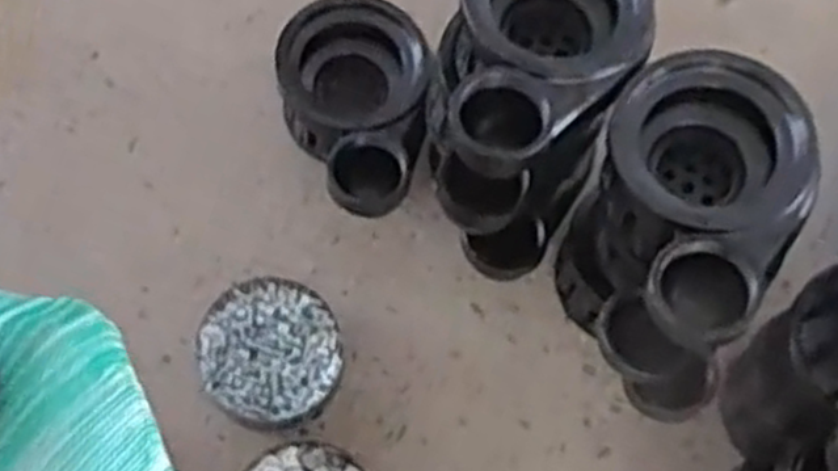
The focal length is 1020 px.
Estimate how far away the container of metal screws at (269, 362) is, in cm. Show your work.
Endpoints: (269, 276), (269, 431)
Actual span ≈ 14.3 cm
Span in the image = 431 - 276 = 155 px
Depth = focal length · actual span / span in the image = 1020 · 14.3 / 155 = 94.1 cm
